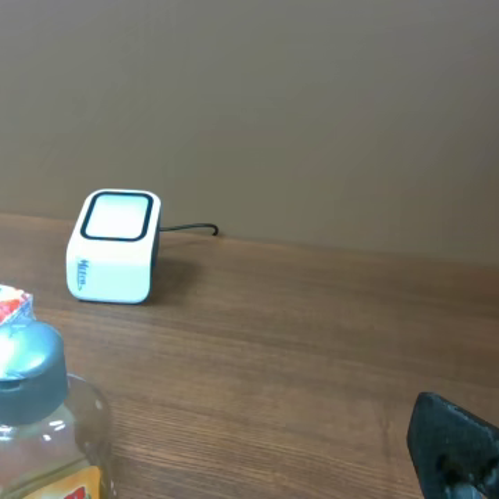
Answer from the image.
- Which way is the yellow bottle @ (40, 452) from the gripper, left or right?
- Left.
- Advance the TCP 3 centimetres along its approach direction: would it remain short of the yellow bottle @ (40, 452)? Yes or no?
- Yes.
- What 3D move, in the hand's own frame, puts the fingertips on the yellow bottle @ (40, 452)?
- 5.5 centimetres to the left, then 6.4 centimetres down, then 4.5 centimetres forward.
